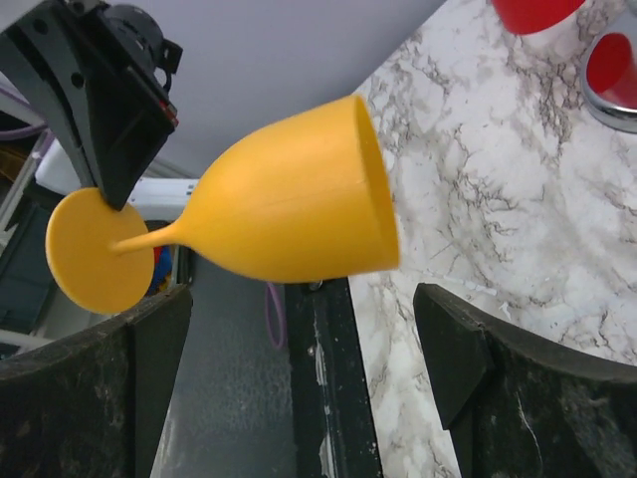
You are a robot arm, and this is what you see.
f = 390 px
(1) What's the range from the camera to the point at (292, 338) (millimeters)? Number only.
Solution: 569
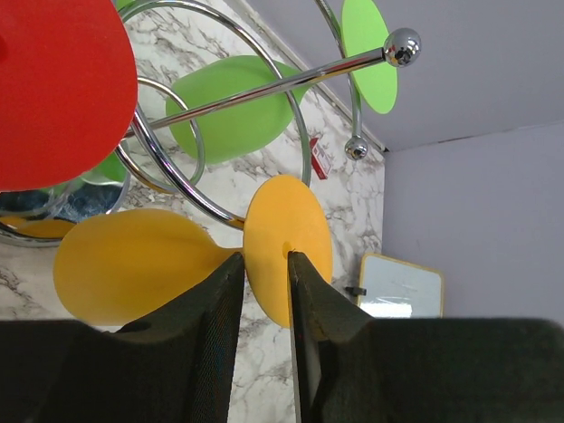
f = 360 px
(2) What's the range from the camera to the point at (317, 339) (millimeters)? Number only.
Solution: 60
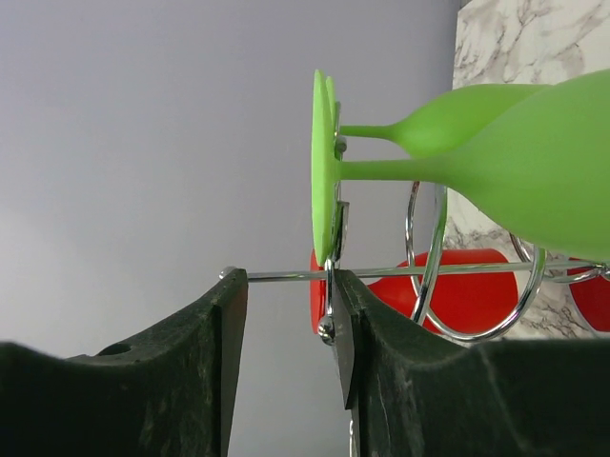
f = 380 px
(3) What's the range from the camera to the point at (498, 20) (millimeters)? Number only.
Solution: 460
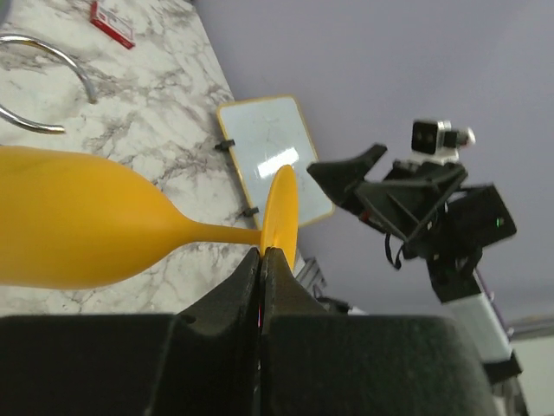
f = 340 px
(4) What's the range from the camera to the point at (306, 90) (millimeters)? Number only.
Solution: 827
